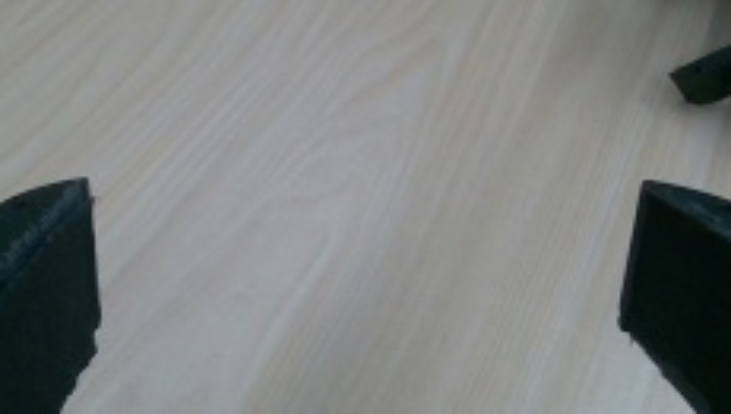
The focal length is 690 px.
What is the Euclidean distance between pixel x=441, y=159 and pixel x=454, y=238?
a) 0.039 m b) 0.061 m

a)

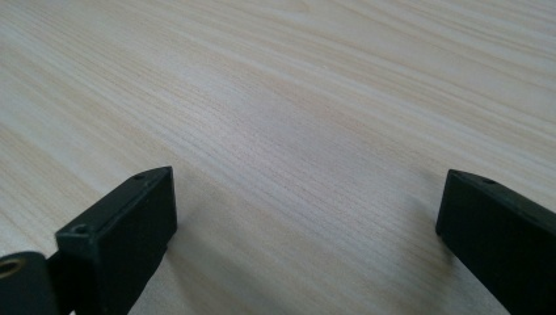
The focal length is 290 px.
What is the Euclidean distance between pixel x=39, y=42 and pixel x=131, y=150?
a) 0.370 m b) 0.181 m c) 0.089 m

c)

